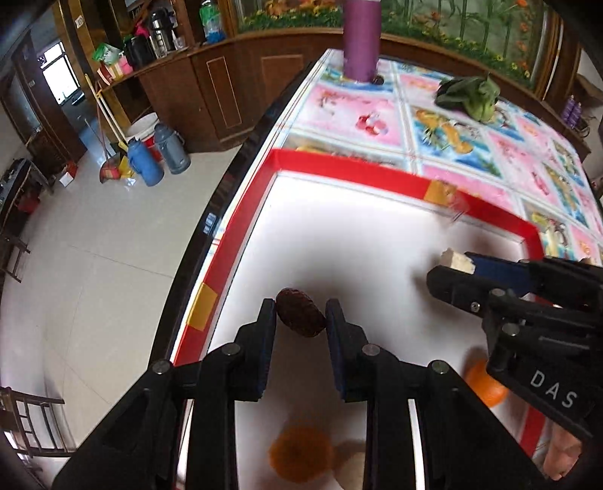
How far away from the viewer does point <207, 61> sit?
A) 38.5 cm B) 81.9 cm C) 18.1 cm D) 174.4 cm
B) 81.9 cm
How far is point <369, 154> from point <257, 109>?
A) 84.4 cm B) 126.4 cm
B) 126.4 cm
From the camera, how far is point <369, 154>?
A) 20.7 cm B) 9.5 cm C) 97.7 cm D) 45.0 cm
A) 20.7 cm
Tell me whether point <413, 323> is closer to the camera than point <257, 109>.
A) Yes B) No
A) Yes
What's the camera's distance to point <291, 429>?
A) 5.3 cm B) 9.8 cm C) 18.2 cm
B) 9.8 cm
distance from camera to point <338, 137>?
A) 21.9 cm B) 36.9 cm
A) 21.9 cm
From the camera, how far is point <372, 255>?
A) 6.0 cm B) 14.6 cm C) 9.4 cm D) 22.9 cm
B) 14.6 cm
